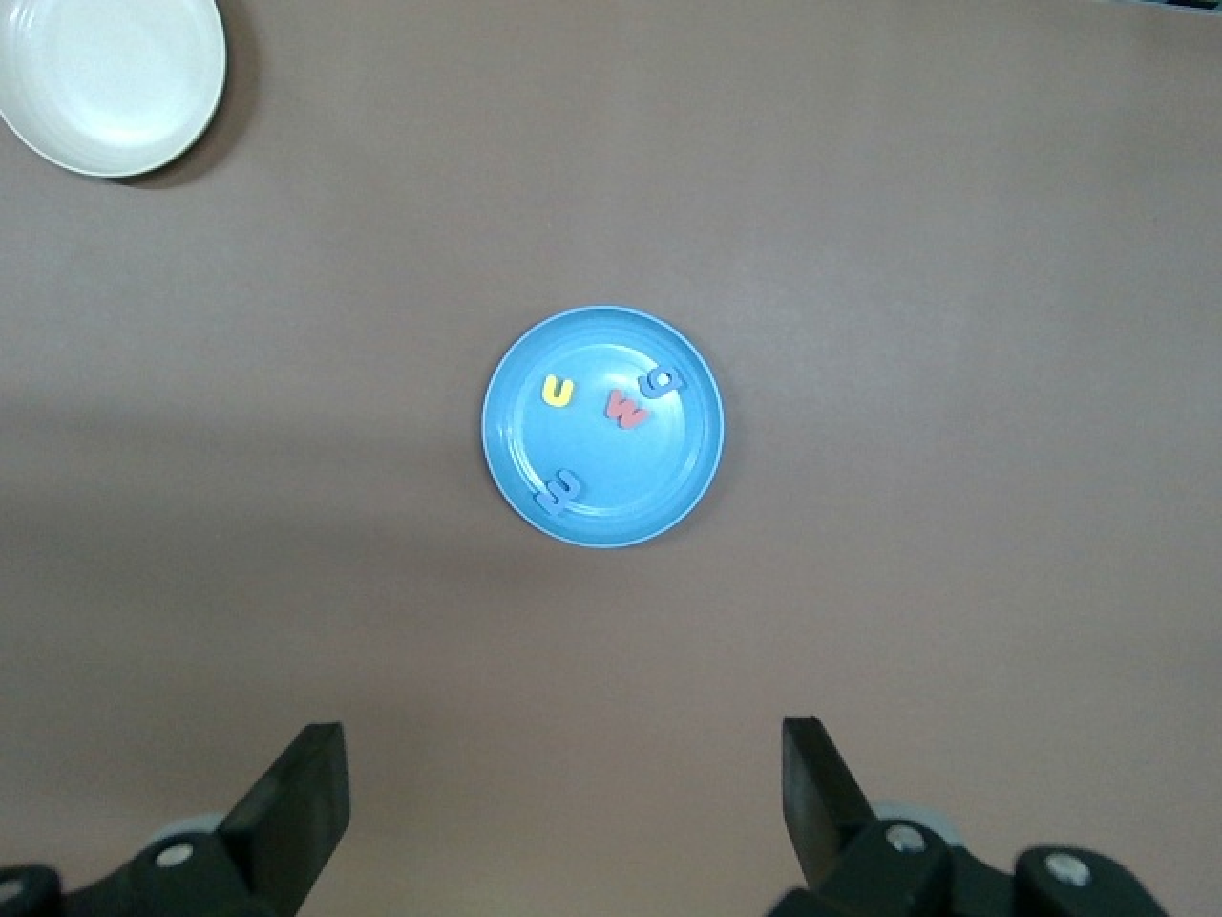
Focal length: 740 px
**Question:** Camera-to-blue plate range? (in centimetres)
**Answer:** 62

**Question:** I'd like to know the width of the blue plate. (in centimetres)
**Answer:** 20

